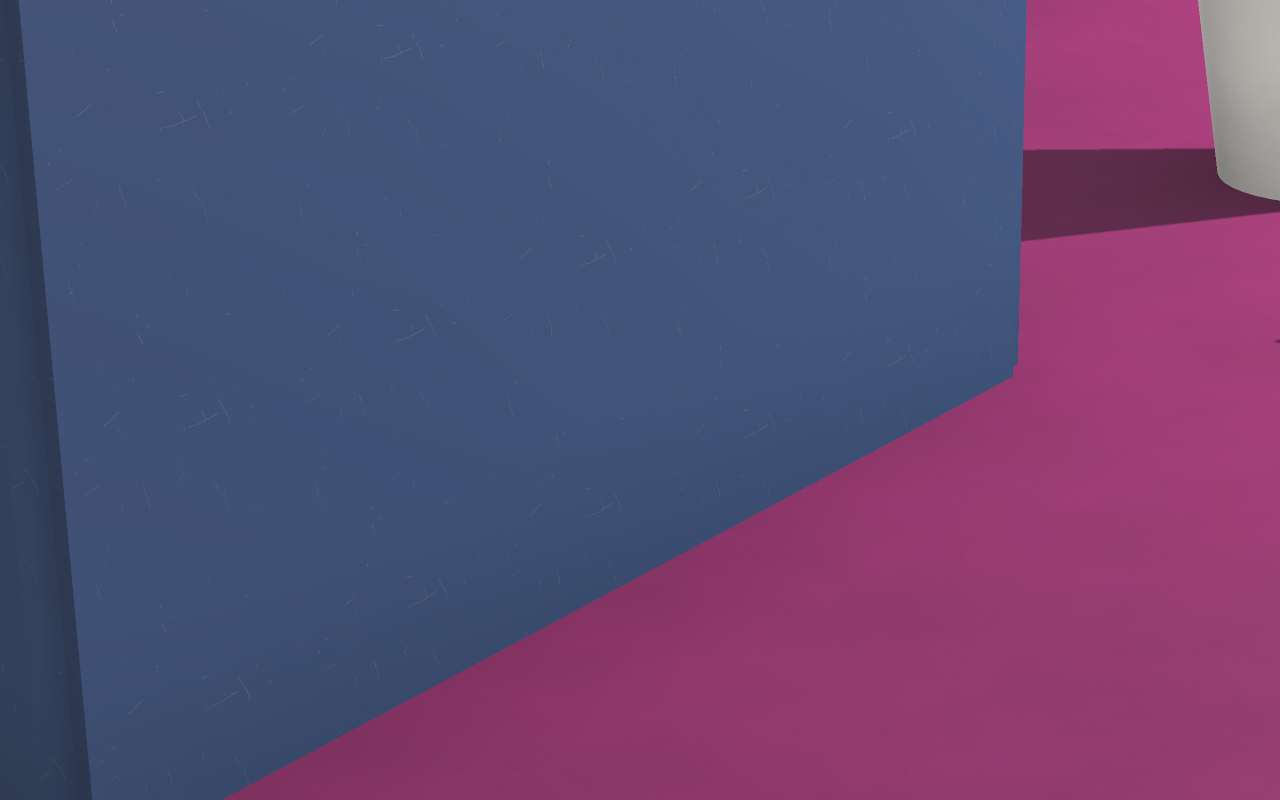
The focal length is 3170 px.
Find the real distance, not the image one, between point (411, 256) and point (739, 415). Give it in inches. Answer: 4.5 in
Given point (411, 256) and point (1029, 249), return the one closer to the camera. Answer: Point (411, 256)
Farther one, point (757, 248) or point (1122, 109)? Answer: Point (1122, 109)
What's the range from the camera to point (229, 388) in inches? Answer: 21.0 in
What's the as-the-crow-flies distance from point (229, 388) to point (1029, 249) in inches? Answer: 13.5 in
distance from point (1122, 109) to point (493, 551) in inches? Answer: 16.1 in
At what distance from the camera does point (493, 551) appear in inches? Answer: 23.6 in
What is the distance between the camera and point (739, 415) in inches? Answer: 25.8 in
